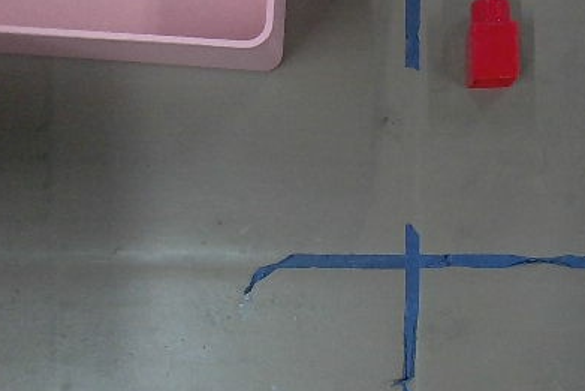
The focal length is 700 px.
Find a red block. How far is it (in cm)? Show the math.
Location: (492, 32)
Edges: (469, 41), (518, 41)
Size in pixels = 518 - 469 = 49 px
True size: about 3.3 cm
Distance = focal length * true size / size in pixels = 700 * 3.3 / 49 = 47.1 cm
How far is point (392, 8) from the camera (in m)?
0.48
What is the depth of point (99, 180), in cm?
48.7
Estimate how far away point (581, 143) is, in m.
0.49
